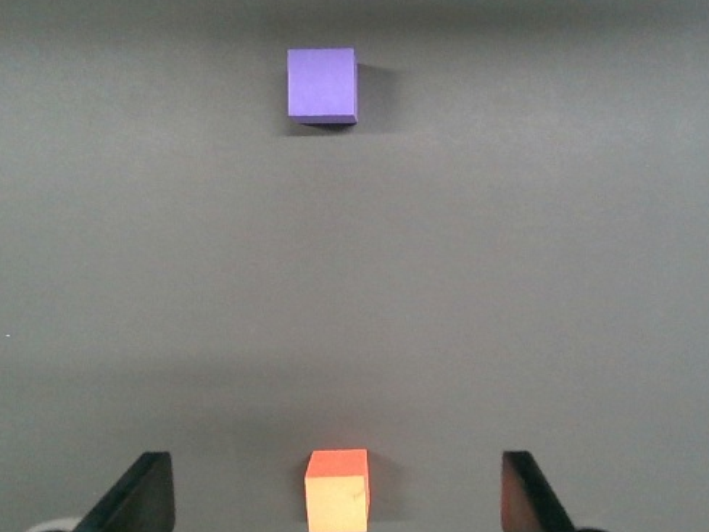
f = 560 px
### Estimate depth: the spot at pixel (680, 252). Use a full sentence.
The spot at pixel (680, 252) has a depth from the camera of 57.2 centimeters.

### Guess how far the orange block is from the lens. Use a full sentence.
The orange block appears at a camera distance of 56.5 centimeters.

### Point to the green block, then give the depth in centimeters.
There isn't a green block in this view.

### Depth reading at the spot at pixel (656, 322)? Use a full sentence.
The distance between the lens and the spot at pixel (656, 322) is 58.2 centimeters.

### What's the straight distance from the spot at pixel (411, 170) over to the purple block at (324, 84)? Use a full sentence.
The distance from the spot at pixel (411, 170) to the purple block at (324, 84) is 12.7 centimeters.

